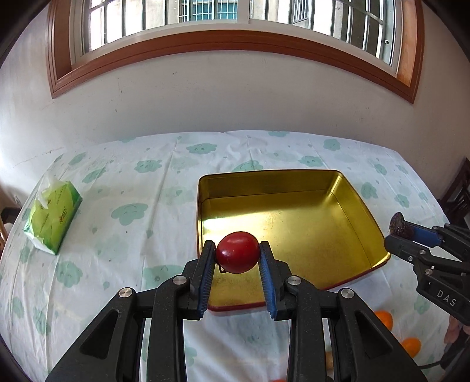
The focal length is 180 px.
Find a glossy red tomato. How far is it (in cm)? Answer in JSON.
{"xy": [237, 252], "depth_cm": 10.7}
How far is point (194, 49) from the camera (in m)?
0.373
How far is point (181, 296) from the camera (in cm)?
6.8
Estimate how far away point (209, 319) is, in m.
0.164
